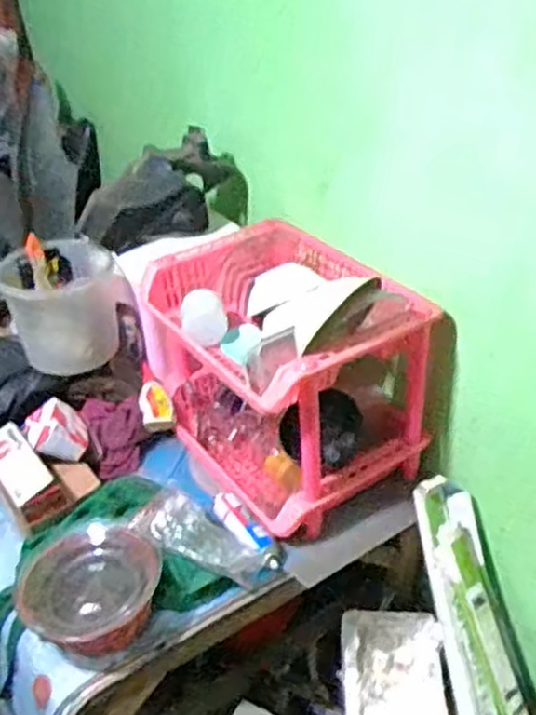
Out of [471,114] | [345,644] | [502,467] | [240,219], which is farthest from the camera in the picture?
[240,219]

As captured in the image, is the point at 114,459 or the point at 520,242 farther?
the point at 114,459

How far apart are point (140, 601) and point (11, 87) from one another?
5.470ft

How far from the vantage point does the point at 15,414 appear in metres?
1.310

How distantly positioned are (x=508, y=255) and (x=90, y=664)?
0.825 meters

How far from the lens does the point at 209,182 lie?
1.374 m

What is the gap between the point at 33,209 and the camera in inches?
73.35

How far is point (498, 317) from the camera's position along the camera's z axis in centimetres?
107.6

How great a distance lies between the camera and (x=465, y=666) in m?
1.185

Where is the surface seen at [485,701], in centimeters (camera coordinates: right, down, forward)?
(36.1, 57.2, 118.1)

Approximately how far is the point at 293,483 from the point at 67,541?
36.8 centimetres

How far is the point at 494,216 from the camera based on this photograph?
1.016 m

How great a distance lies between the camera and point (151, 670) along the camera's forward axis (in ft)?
3.470

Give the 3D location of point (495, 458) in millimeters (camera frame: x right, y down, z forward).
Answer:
(370, 165, 1163)

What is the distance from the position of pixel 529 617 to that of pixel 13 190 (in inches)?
61.91

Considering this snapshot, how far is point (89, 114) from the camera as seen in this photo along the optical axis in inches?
75.40

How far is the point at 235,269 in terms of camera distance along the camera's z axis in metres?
1.309

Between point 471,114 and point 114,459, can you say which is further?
point 114,459

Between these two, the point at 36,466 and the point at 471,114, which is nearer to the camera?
the point at 471,114

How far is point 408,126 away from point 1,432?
838 mm

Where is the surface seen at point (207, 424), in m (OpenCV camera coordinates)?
(-0.113, 0.126, 1.344)

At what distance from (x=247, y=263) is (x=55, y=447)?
0.473 meters

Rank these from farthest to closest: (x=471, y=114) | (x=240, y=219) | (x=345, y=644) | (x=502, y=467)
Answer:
(x=240, y=219)
(x=345, y=644)
(x=502, y=467)
(x=471, y=114)
